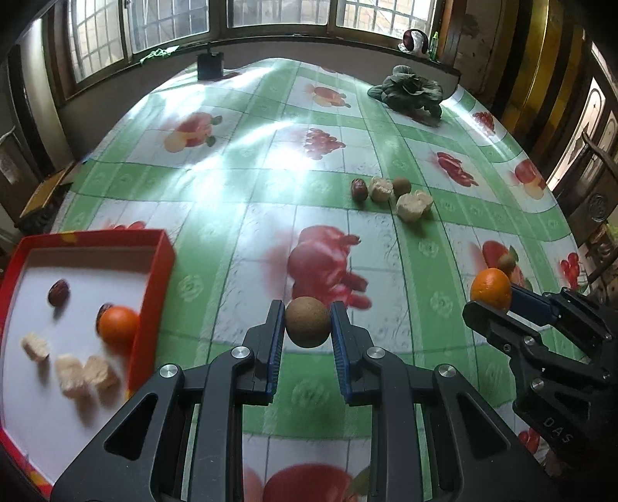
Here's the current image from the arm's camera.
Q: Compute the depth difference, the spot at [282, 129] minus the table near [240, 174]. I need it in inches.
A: ~2.6 inches
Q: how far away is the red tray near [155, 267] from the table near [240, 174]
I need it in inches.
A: ~6.0 inches
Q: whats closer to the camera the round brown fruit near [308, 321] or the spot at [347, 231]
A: the round brown fruit near [308, 321]
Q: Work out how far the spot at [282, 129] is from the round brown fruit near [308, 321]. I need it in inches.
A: ~12.0 inches
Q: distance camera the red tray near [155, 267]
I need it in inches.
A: ~5.7 inches
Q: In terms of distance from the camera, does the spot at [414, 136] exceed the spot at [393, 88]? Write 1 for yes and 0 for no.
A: 0
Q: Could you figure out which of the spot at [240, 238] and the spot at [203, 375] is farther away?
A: the spot at [240, 238]
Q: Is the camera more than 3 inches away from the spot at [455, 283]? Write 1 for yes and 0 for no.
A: 1
